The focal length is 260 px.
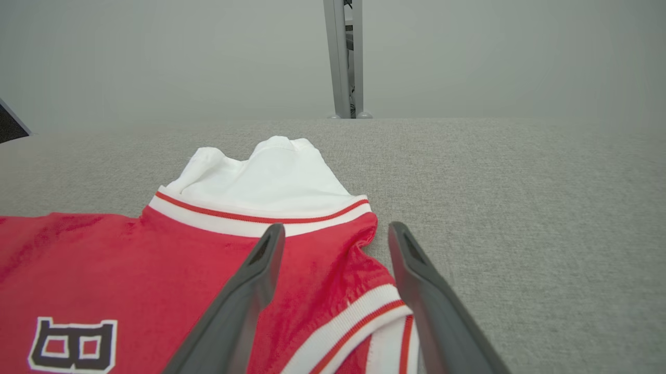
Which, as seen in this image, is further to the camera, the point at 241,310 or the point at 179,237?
the point at 179,237

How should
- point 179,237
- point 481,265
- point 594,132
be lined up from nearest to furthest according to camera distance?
point 481,265 < point 179,237 < point 594,132

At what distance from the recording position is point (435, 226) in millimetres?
167

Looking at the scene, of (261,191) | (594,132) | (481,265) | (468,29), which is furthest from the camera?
(468,29)

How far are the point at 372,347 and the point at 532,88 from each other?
61.4 centimetres

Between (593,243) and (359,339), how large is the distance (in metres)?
0.16

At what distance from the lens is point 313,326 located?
123 millimetres

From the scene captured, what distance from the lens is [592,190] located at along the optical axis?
0.607 feet

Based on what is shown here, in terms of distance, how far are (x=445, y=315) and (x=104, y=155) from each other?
38.2cm

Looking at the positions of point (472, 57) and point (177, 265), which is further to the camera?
point (472, 57)

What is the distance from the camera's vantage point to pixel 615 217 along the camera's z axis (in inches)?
6.46

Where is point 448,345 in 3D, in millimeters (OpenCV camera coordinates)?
(28, 34, 62)

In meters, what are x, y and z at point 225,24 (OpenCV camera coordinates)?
(-0.212, -0.361, 0.499)

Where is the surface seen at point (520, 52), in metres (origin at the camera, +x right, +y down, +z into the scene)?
(0.347, -0.286, 0.461)

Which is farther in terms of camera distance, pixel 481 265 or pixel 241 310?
pixel 481 265

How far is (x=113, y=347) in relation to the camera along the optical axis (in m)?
0.12

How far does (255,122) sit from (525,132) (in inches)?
12.18

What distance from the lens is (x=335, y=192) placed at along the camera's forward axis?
0.19 m

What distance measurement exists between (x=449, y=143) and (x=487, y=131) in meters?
0.06

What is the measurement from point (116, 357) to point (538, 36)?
2.241 ft

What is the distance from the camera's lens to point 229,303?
0.07 metres

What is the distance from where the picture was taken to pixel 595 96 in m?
0.48

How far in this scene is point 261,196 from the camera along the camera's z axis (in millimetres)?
187
